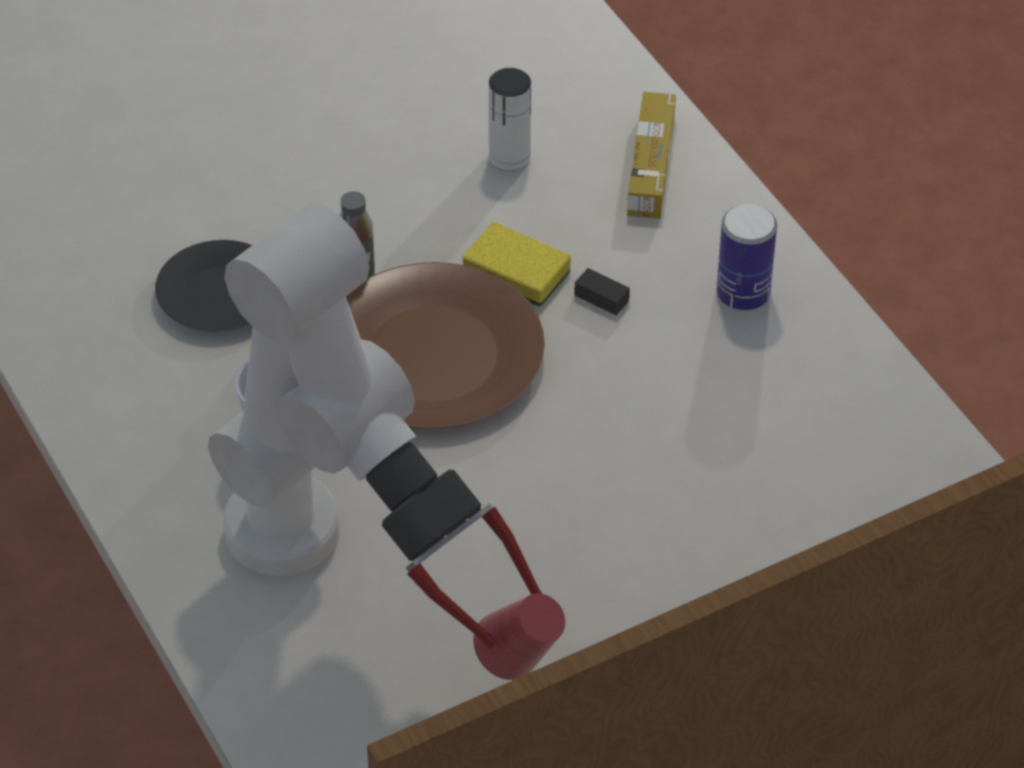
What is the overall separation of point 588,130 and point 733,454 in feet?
1.86

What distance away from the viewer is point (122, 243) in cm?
354.6

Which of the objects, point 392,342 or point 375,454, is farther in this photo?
point 392,342

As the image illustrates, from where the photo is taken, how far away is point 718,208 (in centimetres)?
358.9

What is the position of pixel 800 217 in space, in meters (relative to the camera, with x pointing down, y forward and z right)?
(-0.270, 4.679, 0.468)

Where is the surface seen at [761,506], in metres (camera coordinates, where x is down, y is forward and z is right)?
(0.139, 3.268, 0.283)

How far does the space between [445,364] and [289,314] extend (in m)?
0.60

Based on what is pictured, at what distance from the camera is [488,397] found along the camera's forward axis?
3.36m

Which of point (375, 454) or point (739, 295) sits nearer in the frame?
point (375, 454)

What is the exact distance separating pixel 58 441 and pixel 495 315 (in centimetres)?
53.9

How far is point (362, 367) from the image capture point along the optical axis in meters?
2.94

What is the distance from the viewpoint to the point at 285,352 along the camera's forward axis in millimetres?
2924

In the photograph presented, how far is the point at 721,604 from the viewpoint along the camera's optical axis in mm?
2515

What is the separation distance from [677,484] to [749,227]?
329mm

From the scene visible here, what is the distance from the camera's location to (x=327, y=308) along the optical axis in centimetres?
286.4

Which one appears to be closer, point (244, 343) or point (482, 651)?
point (482, 651)

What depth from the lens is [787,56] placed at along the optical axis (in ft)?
16.21
